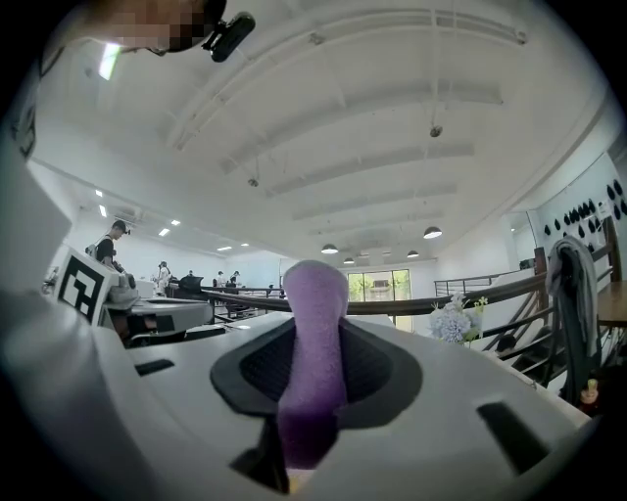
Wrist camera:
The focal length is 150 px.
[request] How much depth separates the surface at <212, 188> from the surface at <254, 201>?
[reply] Approx. 98 centimeters.
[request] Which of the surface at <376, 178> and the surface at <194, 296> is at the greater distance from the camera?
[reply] The surface at <376, 178>.
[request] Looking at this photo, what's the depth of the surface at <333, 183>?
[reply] Approx. 378 centimeters.
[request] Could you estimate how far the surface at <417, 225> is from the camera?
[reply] Approx. 507 centimeters.
